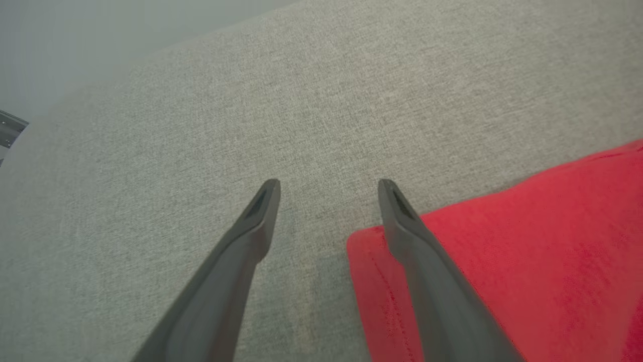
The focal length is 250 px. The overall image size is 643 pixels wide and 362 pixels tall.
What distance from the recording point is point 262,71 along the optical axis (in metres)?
0.177

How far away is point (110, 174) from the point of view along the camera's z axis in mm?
166

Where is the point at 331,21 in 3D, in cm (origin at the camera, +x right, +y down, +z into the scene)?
(0.8, -11.7, 18.8)

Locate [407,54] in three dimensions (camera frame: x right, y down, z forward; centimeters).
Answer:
(5.7, -7.9, 16.1)

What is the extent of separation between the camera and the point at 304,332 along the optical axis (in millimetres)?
112

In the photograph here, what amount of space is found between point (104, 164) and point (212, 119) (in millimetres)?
86

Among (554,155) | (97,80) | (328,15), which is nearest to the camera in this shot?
(554,155)

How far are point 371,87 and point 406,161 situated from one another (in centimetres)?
5.5

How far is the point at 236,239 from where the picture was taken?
7.6 cm

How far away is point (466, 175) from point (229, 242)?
11.6cm

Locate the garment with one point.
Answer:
(502,262)

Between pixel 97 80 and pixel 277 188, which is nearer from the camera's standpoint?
pixel 277 188

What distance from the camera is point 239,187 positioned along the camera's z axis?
0.144 meters

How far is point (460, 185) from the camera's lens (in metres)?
0.124

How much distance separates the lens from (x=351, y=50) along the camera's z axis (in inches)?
6.72

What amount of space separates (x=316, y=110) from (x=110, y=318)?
0.168 meters

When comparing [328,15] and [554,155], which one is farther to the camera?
[328,15]

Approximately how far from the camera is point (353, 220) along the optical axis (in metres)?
0.126
